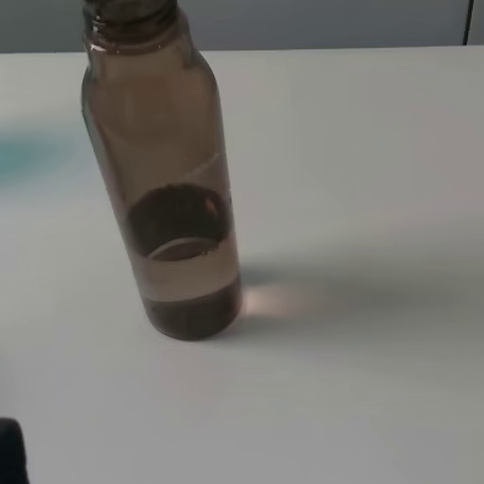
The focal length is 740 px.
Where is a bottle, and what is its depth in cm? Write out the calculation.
Position in the image: (161, 174)
Opposite edges: (98, 160), (225, 142)
Span in pixels = sqrt((225 - 98)^2 + (160 - 142)^2) = 128 px
Actual span ≈ 6.4 cm
Depth = focal length * actual span / span in pixels = 740 * 6.4 / 128 = 37.0 cm
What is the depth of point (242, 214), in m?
0.532
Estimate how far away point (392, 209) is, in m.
0.528
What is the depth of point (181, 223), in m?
0.396
